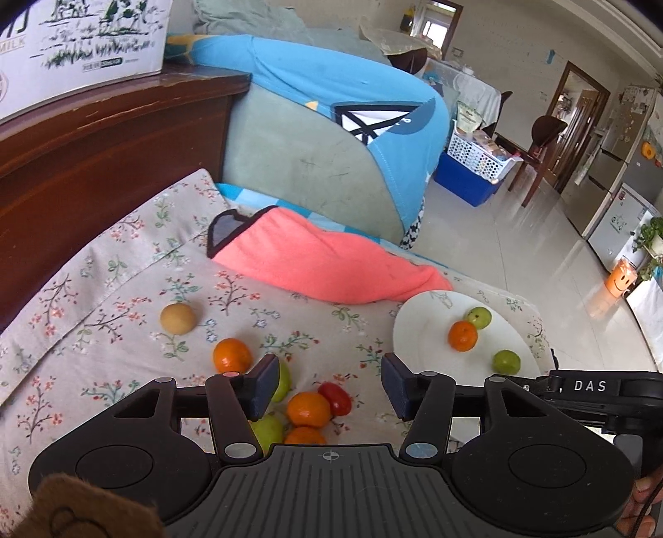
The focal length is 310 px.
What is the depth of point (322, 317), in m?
0.306
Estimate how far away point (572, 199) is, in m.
2.577
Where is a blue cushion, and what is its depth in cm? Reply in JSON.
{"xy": [352, 116], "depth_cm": 36.4}
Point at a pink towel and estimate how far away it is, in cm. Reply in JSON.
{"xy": [327, 260], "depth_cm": 33.1}
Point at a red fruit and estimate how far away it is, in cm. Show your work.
Position in the image: (335, 398)
Endpoints: (326, 381), (347, 415)
Size in pixels = sqrt((347 - 326)**2 + (415 - 381)**2) = 40 px
True size ~ 3.1 cm
Distance = focal length * true size / size in pixels = 310 * 3.1 / 40 = 24.0 cm
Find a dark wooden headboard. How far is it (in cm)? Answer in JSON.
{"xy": [83, 157], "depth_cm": 19.6}
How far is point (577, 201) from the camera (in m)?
2.470
